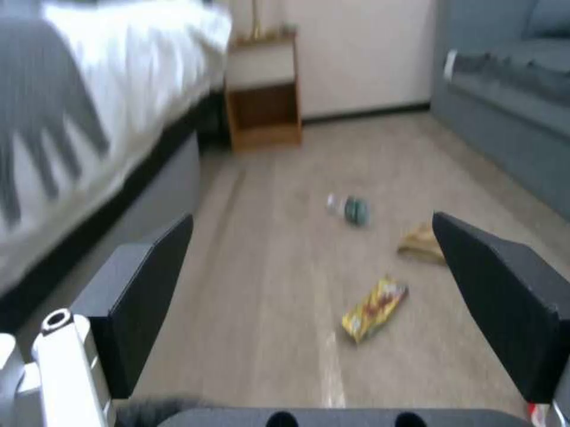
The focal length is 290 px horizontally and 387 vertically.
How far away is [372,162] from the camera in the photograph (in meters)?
1.348

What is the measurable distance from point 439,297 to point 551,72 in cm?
63.3

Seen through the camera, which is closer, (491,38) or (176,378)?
(176,378)

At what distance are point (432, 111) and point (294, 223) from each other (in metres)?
1.239

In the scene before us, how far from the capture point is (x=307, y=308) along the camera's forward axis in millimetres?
714

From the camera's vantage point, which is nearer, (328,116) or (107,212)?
(107,212)

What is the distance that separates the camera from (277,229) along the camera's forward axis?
100.4 centimetres

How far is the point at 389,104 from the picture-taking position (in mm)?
1863

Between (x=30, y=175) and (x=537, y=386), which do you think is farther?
(x=30, y=175)

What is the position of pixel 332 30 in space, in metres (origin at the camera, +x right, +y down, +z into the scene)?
(0.273, -0.836, 1.734)

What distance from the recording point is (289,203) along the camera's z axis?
1139 mm

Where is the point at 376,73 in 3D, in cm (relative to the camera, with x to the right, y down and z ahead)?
(55.7, -66.9, 180.2)

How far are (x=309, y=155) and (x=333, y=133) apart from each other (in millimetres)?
315

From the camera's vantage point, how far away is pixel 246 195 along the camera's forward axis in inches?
48.83

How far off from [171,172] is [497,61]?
1232mm

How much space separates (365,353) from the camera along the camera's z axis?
1.965 feet

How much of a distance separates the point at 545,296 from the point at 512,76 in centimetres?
121.9

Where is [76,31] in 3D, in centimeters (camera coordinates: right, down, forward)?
(-41.7, -27.6, 57.1)

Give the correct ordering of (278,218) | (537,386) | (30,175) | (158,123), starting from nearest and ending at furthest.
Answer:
1. (537,386)
2. (30,175)
3. (158,123)
4. (278,218)

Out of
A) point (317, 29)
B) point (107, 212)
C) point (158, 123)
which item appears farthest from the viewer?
point (317, 29)

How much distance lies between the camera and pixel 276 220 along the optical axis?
105.4cm

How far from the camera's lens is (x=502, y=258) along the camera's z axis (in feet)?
0.311

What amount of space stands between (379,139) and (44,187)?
143.5 centimetres
